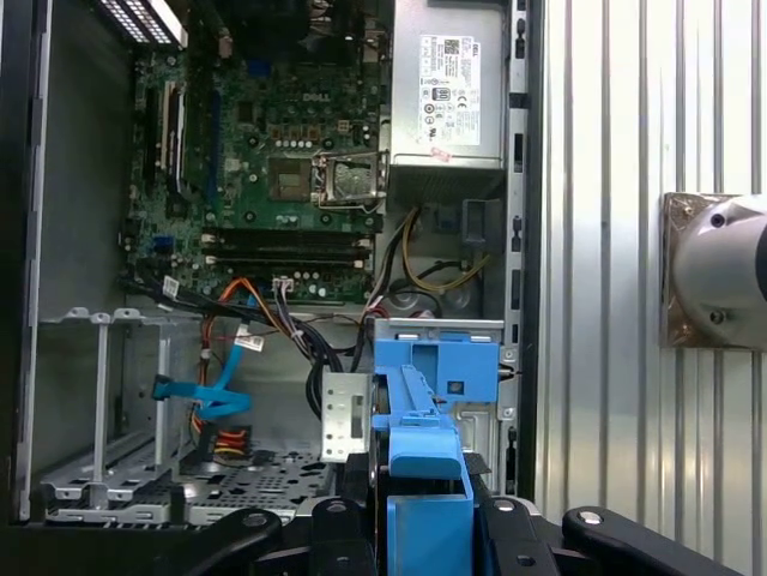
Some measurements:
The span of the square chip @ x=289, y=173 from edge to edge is 4.0 cm.
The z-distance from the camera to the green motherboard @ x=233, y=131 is 46.8 cm.
